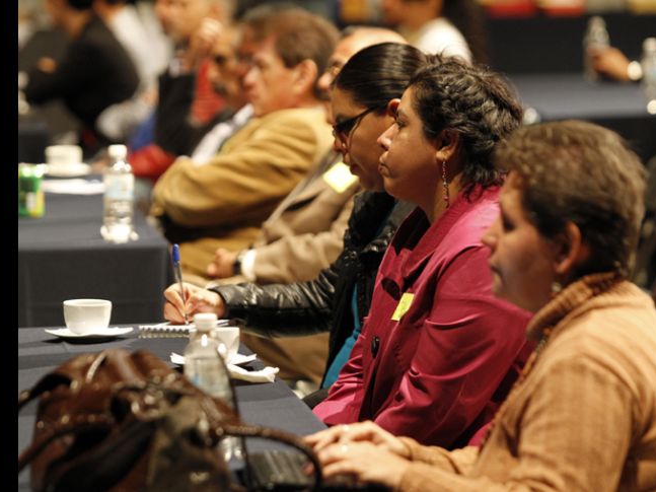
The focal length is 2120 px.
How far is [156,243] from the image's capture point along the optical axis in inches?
249

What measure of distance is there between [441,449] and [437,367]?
0.36 meters

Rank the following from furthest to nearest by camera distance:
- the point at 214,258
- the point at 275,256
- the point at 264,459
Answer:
the point at 214,258, the point at 275,256, the point at 264,459

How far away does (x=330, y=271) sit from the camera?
17.2 feet

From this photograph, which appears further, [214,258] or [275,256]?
[214,258]

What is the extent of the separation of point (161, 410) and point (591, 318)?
585mm

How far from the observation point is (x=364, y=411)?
395 centimetres

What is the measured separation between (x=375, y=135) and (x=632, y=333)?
76.6 inches

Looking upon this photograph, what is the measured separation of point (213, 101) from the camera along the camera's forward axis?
34.5 ft

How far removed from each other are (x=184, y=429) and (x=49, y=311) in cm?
376

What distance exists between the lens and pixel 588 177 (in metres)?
2.69

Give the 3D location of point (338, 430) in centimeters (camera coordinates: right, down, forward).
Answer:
(1, 26, 301)

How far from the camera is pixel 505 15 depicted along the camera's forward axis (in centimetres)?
1858

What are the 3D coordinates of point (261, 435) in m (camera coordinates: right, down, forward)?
(-0.08, 0.23, 2.52)

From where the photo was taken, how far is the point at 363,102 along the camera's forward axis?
460 cm

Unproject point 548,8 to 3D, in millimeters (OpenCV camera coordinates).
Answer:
(1959, -2112, 18861)

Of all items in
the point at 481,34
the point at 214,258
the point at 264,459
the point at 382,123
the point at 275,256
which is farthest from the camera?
the point at 481,34

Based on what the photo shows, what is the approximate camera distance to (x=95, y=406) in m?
2.57

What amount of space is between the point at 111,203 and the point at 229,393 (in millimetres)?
3654

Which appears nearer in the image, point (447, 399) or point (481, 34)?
point (447, 399)

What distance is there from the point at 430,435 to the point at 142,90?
11387mm

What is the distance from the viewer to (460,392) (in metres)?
3.51

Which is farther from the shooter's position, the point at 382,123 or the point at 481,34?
the point at 481,34
